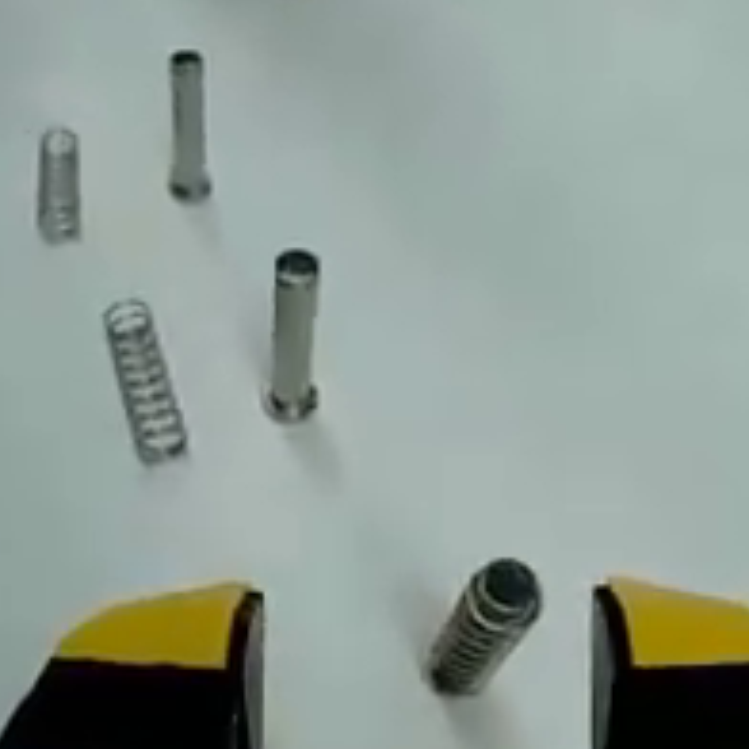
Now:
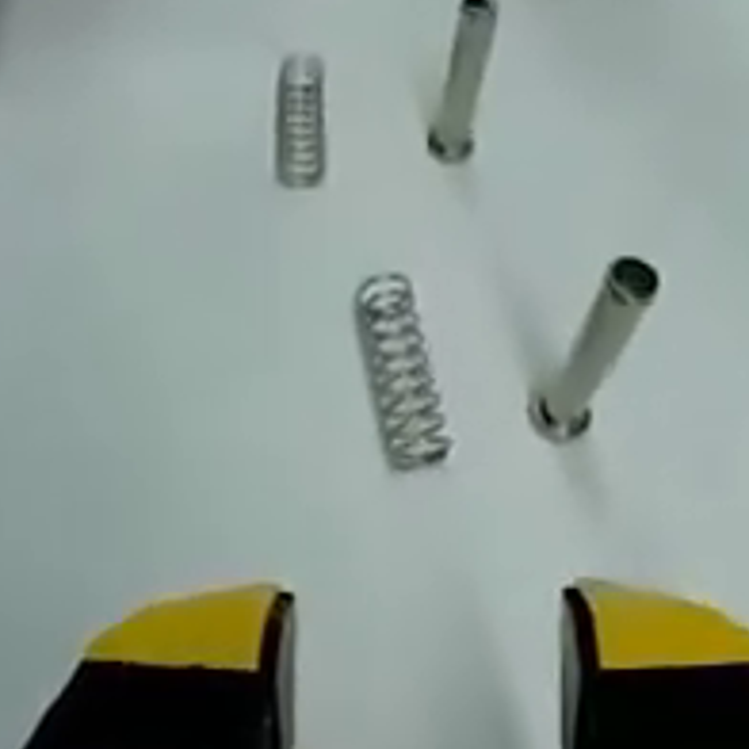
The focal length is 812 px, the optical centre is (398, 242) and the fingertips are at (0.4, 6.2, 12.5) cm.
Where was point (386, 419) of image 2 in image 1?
[139, 425]
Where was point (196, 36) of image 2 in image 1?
out of view
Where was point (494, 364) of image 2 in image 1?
[233, 368]
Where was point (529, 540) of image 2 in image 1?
[267, 511]
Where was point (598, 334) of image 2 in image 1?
[283, 321]
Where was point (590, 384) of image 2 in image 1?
[301, 368]
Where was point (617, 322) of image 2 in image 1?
[293, 307]
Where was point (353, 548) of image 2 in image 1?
[117, 535]
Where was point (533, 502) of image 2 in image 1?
[267, 479]
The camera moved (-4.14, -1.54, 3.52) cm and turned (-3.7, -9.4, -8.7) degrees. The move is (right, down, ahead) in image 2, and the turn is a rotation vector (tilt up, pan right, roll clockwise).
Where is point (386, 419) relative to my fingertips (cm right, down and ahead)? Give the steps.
Same point in image 1: (139, 425)
Lens distortion: too large to triangulate
Estimated depth ≈ 20.1 cm
Right of the camera = (x - centre x) · depth / focal length = (386 - 398) · 20.1 / 812 = -0.3 cm
Down from the camera = (y - centre y) · depth / focal length = (419 - 242) · 20.1 / 812 = 4.4 cm
Offset = (right, down, depth) - fingertips = (-0.3, 4.4, 20.1) - (0.4, 6.2, 12.5) = (-0.7, -1.8, 7.6) cm
Between the fingers? no
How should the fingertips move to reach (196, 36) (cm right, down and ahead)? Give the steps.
Same point in image 1: out of view, so can't triangulate
Estimated depth ≈ 30.6 cm
Right of the camera ≈ -8.0 cm
Down from the camera ≈ -8.1 cm
Offset = (right, down, depth) - fingertips = (-8.0, -8.1, 30.6) - (0.4, 6.2, 12.5) = (-8.4, -14.3, 18.1) cm
Between the fingers? no
